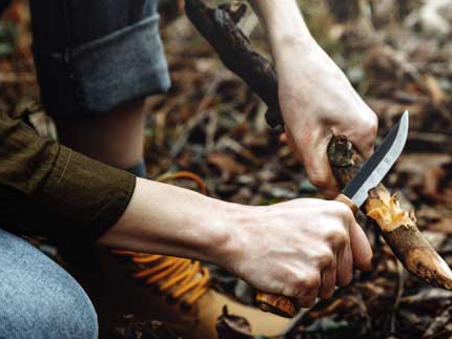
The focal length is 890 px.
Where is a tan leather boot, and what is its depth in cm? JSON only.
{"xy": [164, 291], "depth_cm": 94.5}
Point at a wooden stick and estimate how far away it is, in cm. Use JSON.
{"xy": [339, 153], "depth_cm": 83.4}
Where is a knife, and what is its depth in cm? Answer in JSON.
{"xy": [352, 199], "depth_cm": 78.5}
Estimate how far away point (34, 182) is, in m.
0.68
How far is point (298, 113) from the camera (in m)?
0.85
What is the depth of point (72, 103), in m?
0.96
